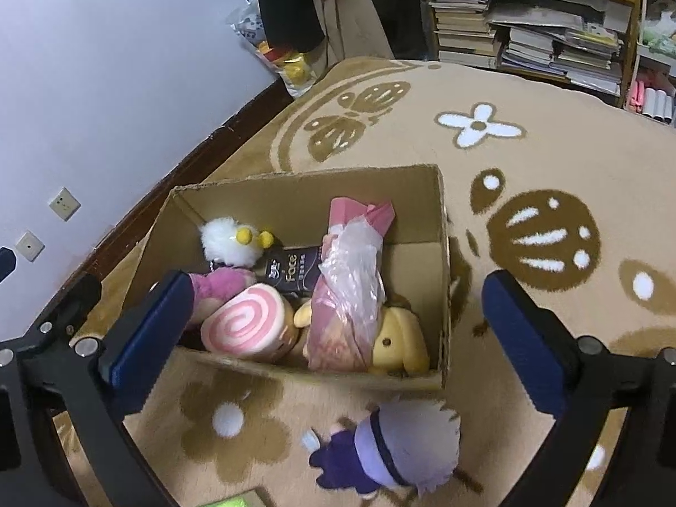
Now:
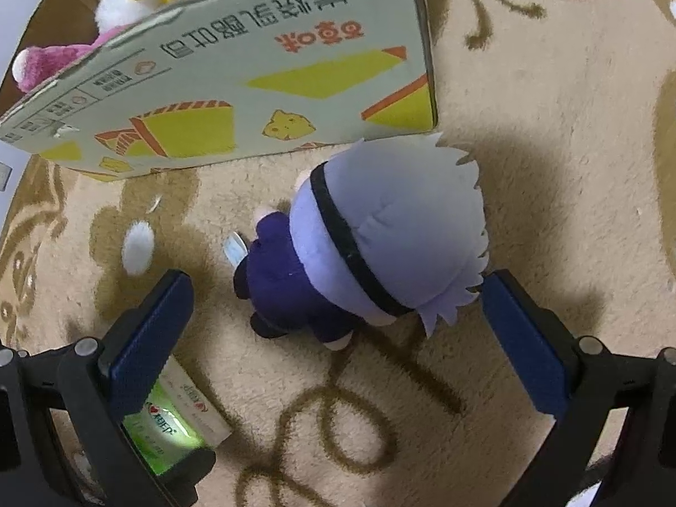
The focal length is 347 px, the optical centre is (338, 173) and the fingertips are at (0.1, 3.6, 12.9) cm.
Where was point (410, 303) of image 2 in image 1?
[412, 481]
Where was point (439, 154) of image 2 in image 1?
[440, 415]
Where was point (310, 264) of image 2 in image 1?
[367, 464]
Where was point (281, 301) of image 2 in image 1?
[342, 476]
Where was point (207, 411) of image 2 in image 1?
out of view
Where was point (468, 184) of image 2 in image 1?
[453, 431]
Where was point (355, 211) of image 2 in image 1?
[395, 448]
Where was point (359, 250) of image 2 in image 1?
[393, 462]
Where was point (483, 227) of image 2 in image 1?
[457, 450]
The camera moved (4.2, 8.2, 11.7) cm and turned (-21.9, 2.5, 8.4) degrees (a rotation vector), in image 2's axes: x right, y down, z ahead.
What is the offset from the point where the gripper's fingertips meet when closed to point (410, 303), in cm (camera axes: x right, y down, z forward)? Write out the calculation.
Same point in image 1: (412, 481)
Lens distortion: too large to triangulate
Depth by eye: about 11.1 cm
Right of the camera: about 2.5 cm
Down from the camera: about 4.5 cm
From the fingertips = (right, down, depth) - fingertips = (2.5, 4.5, 11.1) - (0.1, 3.6, 12.9) = (2.4, 0.9, -1.8) cm
Would closing now pinch that exact spot? maybe
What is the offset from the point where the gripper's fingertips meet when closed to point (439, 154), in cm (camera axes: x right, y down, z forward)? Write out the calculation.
Same point in image 1: (440, 415)
Lens distortion: too large to triangulate
Depth by eye: about 12.2 cm
Right of the camera: about 3.7 cm
Down from the camera: about -0.7 cm
From the fingertips = (right, down, depth) - fingertips = (3.7, -0.7, 12.2) - (0.1, 3.6, 12.9) = (3.6, -4.3, -0.7) cm
Would closing now pinch that exact spot? no
